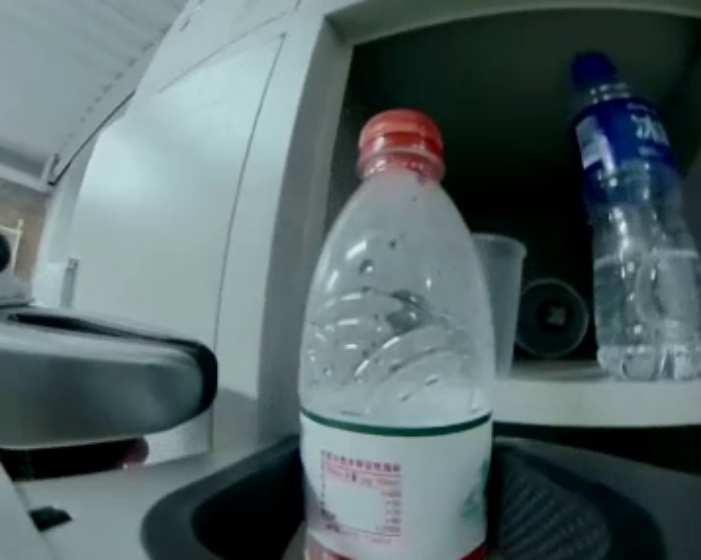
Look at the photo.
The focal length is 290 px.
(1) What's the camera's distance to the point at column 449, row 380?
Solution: 5.3 cm
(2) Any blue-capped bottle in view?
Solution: yes
